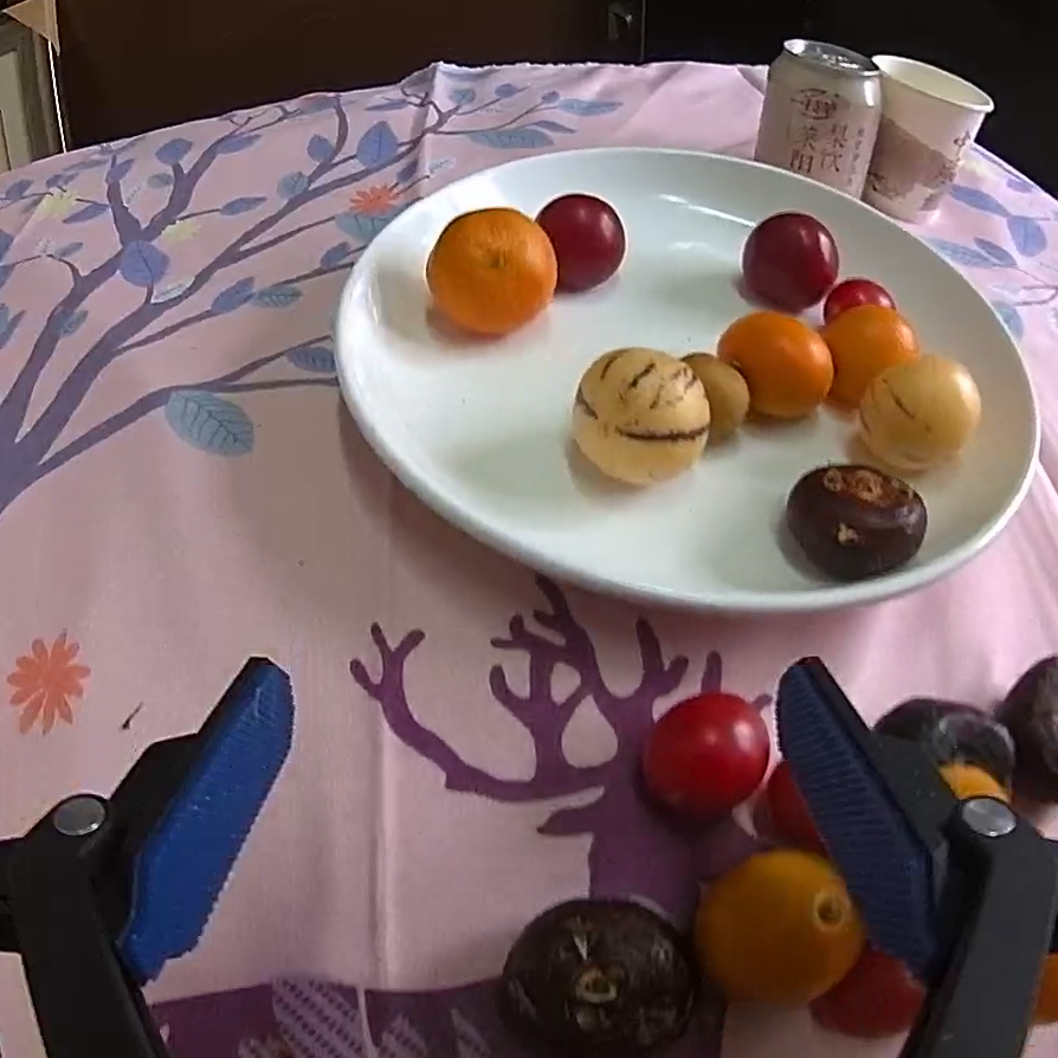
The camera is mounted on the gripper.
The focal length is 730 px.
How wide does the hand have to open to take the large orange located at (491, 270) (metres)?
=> 0.049 metres
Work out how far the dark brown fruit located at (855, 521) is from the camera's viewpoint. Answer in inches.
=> 7.3 inches
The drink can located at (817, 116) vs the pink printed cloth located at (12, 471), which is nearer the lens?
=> the pink printed cloth
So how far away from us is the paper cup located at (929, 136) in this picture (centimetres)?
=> 32.0 centimetres
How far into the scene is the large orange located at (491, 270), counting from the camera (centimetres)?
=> 25.6 centimetres
